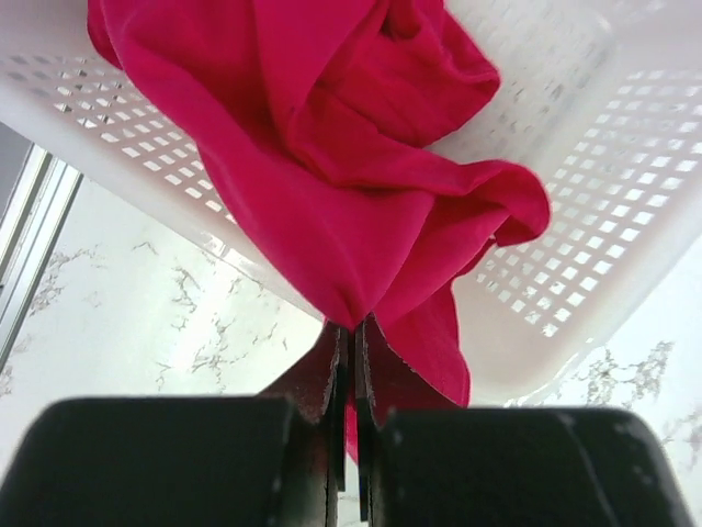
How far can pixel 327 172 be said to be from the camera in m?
0.196

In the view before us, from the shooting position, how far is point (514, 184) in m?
0.219

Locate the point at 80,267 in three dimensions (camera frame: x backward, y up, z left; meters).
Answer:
(-0.286, -0.002, 0.186)

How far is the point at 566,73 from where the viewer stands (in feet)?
0.899

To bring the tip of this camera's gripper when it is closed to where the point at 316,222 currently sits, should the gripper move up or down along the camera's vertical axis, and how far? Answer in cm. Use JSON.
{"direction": "up", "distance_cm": 3.4}

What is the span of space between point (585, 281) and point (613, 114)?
0.357 feet

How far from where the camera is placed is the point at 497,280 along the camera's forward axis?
0.874 feet

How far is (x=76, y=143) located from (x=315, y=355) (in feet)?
0.456

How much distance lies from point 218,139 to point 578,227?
0.194 m

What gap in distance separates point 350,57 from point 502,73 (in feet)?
0.355

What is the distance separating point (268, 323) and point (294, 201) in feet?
0.544

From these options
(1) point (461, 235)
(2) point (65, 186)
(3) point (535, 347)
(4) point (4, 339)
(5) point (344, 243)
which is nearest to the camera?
(5) point (344, 243)

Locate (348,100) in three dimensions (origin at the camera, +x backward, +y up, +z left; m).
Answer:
(-0.240, 0.092, 0.005)

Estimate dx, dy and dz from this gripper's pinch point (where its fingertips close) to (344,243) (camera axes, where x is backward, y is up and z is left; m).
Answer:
(-0.008, 0.027, 0.003)

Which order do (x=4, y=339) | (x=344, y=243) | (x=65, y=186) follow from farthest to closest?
(x=4, y=339)
(x=65, y=186)
(x=344, y=243)

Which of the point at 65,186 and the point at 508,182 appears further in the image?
the point at 65,186

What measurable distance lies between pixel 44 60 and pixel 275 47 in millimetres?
101

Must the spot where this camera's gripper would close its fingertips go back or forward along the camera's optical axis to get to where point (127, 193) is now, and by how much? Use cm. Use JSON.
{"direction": "forward", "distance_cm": 2.4}

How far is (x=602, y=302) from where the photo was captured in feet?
0.691

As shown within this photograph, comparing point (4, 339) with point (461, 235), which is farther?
point (4, 339)

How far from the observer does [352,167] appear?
207mm

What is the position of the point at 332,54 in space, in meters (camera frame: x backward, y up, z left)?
(-0.200, 0.098, 0.011)

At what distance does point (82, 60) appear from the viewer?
8.01 inches

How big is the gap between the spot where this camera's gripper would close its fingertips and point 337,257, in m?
0.022

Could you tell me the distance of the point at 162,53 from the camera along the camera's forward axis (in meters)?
0.171

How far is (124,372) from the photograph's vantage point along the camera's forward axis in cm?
30.8

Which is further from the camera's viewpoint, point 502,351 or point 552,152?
point 552,152
